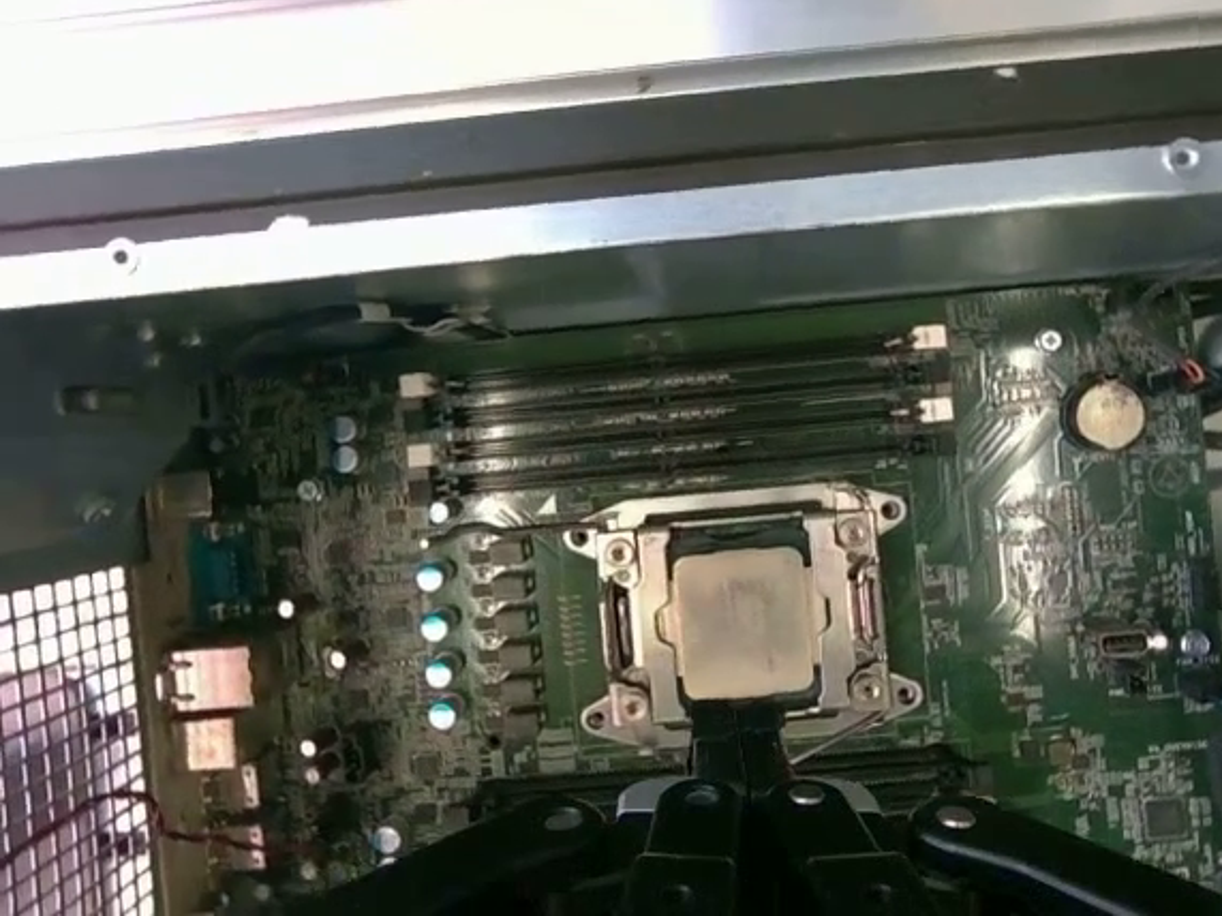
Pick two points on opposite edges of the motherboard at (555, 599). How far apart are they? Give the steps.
True size ~ 30.1 cm
Edge pixels: (192, 609), (1214, 581)
Size in the image = sqrt((1214 - 192)**2 + (609 - 581)**2) = 1022 px
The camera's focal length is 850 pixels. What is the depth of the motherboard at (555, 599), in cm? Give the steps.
Distance from the camera = focal length * true size / size in the image = 850 * 30.1 / 1022 = 25.0 cm
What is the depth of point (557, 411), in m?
0.257
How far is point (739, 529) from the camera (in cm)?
25.2
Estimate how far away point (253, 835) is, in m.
0.245
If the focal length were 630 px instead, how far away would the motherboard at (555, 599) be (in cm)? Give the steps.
Distance from the camera = focal length * true size / size in the image = 630 * 30.1 / 1022 = 18.6 cm
